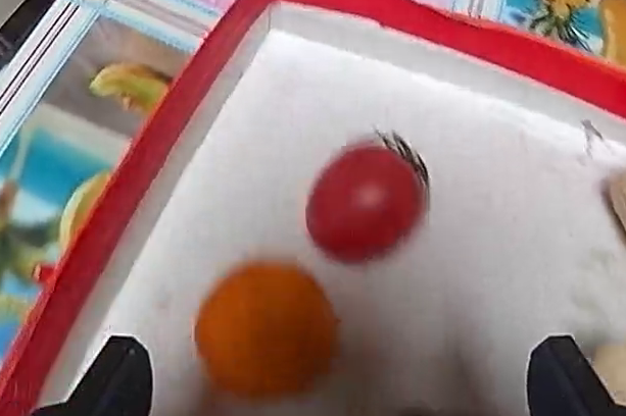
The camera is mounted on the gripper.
If you scatter-plot the objects' pixel coordinates on matplotlib's default y-up axes without inverting them, which of the tomato at (366, 201) or the orange at (263, 330) is plotted lower? Answer: the tomato
Starting your eye at the tomato at (366, 201) in the image and moving it to the orange at (263, 330), does your gaze move left or right? Answer: left
Scanning the photo from the right edge inward, does the tomato at (366, 201) show up earlier than the orange at (263, 330)? Answer: yes
